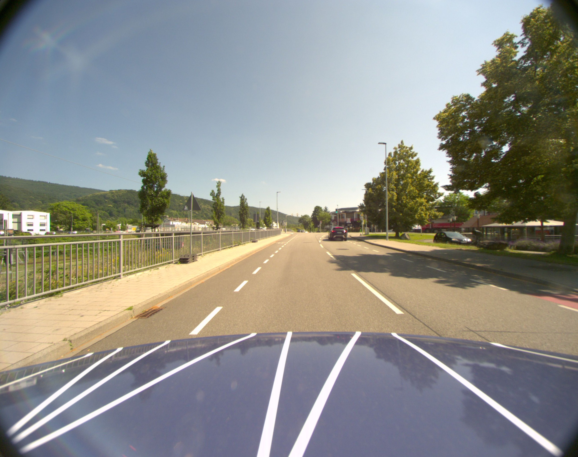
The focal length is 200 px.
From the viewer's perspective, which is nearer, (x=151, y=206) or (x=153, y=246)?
(x=153, y=246)

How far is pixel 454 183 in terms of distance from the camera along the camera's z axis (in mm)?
10287

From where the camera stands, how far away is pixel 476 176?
8.92 metres

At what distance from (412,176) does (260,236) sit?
64.6ft

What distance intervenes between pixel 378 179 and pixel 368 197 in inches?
205

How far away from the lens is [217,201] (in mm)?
16452

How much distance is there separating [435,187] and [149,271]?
31765mm

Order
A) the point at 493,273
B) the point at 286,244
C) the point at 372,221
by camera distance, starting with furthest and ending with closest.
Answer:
1. the point at 372,221
2. the point at 286,244
3. the point at 493,273

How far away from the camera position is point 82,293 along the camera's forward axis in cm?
502

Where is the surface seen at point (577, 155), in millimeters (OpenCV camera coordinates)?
(9133, -2378, 6443)

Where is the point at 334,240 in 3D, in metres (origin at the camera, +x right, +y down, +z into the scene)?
(5.23, 1.17, 24.09)

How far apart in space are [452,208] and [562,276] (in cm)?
6571

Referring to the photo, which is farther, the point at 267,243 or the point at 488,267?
the point at 267,243

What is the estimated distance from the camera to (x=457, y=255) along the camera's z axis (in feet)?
34.2

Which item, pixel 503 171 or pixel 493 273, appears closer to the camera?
pixel 493 273

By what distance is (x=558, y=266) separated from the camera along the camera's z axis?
7249 millimetres

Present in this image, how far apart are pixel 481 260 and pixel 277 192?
37136 mm

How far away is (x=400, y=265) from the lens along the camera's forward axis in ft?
28.7

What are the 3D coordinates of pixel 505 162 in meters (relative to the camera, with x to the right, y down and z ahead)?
(8.76, -2.76, 8.25)

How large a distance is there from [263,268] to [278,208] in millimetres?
35209

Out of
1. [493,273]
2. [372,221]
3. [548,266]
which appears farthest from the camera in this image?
[372,221]

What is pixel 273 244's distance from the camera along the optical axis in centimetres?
2054

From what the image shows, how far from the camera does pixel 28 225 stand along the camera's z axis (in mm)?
77017
